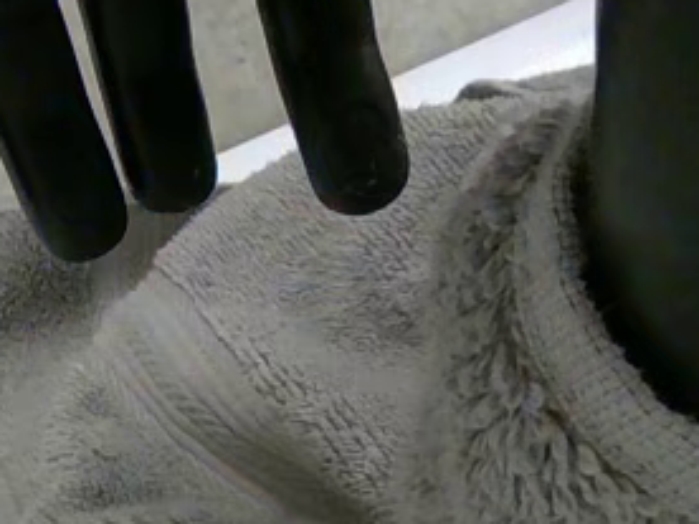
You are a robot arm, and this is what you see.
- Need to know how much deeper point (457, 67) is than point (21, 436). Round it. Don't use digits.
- forty-seven centimetres
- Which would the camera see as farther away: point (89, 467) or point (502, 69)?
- point (502, 69)
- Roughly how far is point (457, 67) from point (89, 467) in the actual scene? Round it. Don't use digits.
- fifty-nine centimetres
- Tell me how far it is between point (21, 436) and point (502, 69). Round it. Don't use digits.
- fifty-one centimetres
